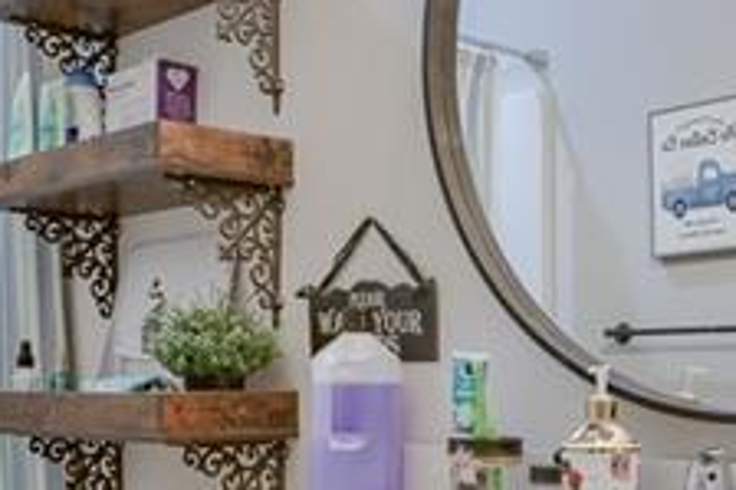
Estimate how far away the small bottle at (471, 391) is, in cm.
140.3
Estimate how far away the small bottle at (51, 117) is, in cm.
195.3
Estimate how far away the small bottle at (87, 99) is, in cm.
193.5
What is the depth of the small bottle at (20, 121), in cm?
201.2
